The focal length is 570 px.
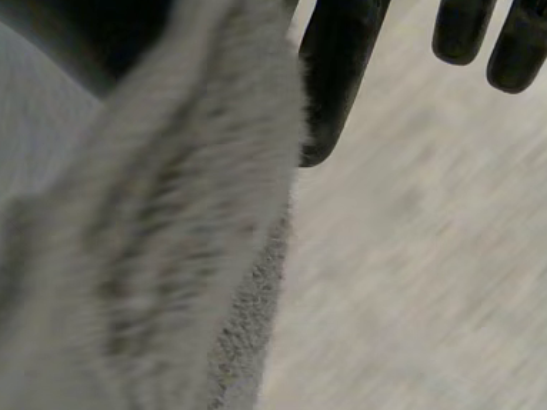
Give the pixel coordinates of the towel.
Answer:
(157, 300)

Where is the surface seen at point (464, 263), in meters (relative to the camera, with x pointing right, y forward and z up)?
(0.186, 0.538, -0.057)

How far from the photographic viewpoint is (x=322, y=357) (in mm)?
563

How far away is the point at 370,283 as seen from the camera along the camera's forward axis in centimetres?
56.3

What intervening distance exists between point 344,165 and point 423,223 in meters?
0.104

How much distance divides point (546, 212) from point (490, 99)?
0.417 feet

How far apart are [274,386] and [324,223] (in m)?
0.174

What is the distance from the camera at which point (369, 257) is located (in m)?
0.570

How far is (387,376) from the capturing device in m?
0.538

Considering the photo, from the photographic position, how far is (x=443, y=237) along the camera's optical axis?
551 mm

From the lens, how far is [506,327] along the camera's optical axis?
1.685 ft

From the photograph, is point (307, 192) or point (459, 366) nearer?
point (459, 366)

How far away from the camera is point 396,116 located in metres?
0.594

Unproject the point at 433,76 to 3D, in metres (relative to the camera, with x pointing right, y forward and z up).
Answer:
(0.169, 0.589, 0.136)

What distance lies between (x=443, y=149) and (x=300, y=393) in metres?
0.286

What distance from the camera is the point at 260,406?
1.874ft
